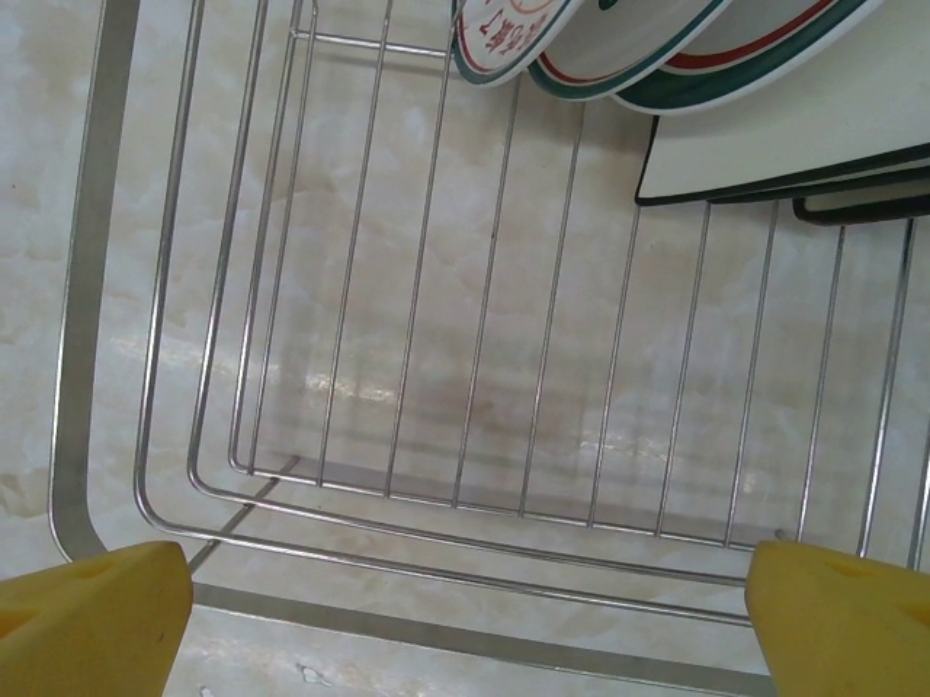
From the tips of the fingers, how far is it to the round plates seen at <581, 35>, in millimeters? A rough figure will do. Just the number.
206
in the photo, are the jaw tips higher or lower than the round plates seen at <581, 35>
lower
